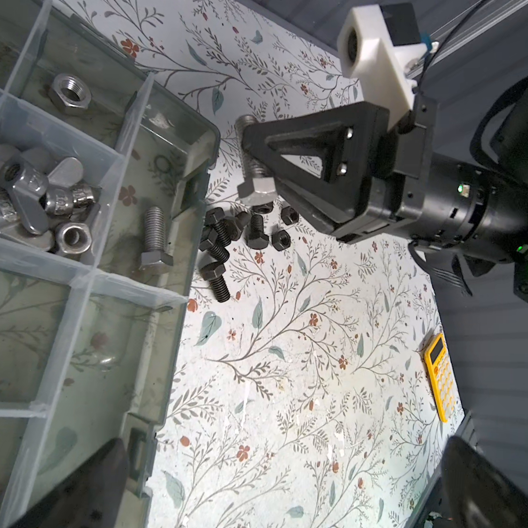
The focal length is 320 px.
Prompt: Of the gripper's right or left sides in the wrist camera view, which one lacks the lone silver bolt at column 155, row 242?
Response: Right.

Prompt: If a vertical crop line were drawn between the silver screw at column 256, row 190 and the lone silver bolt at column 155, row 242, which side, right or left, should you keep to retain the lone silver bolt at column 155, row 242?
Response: Left.

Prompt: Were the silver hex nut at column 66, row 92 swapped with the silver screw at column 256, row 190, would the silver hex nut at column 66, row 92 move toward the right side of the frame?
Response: Yes.

